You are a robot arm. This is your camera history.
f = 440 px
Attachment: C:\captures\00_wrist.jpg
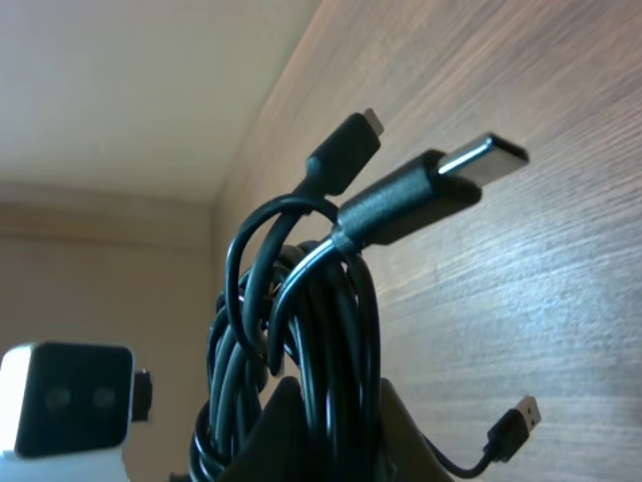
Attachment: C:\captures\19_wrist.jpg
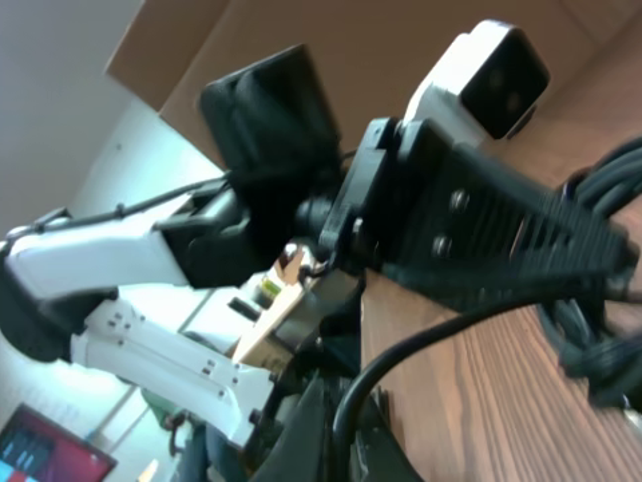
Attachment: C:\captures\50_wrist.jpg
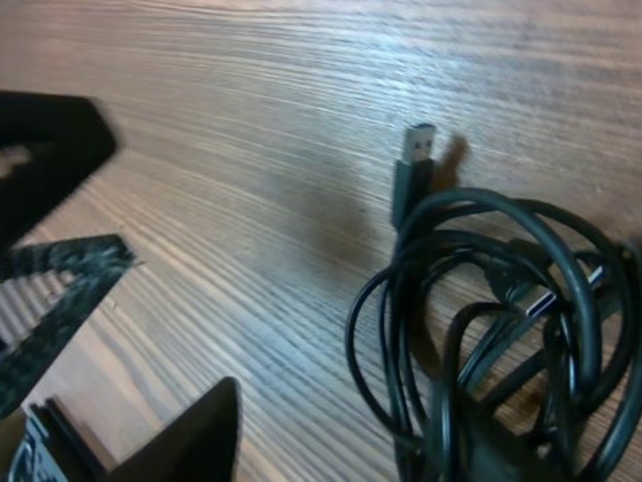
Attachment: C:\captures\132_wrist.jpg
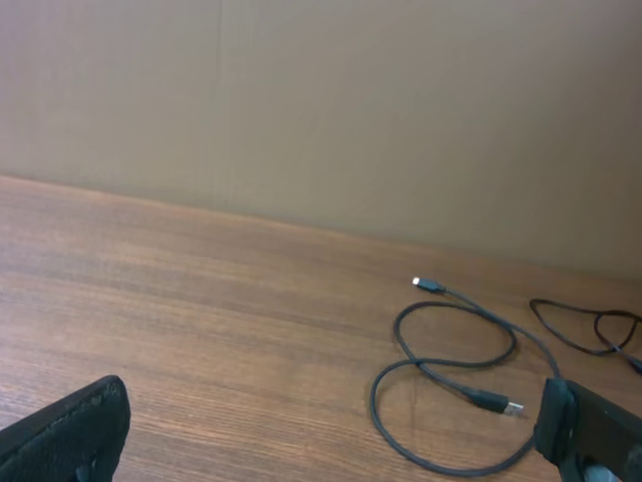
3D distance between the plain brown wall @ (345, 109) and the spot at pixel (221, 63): 17.4 centimeters
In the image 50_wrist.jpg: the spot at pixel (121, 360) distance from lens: 33.1 centimeters
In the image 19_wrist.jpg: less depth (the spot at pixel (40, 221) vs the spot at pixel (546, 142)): The spot at pixel (40, 221)
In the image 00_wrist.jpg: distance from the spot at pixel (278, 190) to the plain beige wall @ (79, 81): 33.3 centimeters
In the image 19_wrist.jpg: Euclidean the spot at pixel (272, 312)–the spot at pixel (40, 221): 188.4 centimeters
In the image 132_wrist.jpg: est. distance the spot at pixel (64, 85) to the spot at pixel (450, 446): 65.7 centimeters
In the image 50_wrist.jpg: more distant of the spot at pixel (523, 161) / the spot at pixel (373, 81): The spot at pixel (373, 81)
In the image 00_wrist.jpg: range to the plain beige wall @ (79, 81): 64.0 centimeters
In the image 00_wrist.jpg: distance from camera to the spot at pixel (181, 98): 69.1 centimeters
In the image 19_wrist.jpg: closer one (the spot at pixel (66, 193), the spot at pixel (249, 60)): The spot at pixel (249, 60)
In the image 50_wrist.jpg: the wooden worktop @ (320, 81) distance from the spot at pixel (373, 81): 2.9 centimeters
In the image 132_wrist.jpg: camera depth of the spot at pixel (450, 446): 31.4 centimeters
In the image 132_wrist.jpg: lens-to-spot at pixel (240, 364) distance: 36.7 centimeters
